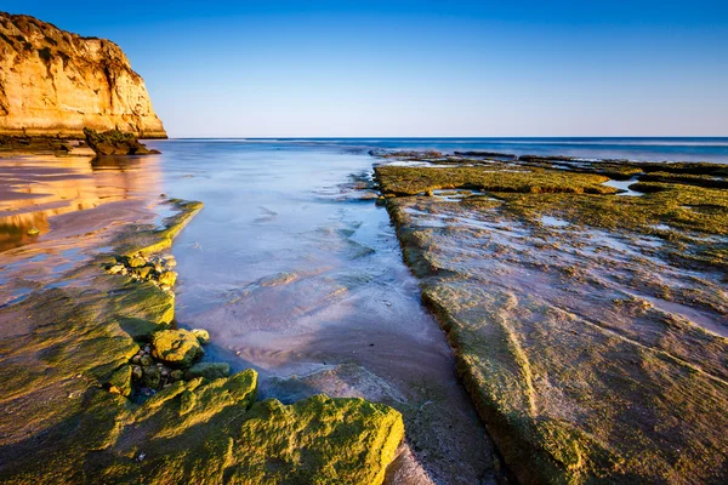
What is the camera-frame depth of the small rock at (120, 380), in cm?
316.3
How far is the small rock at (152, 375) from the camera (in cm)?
342.8
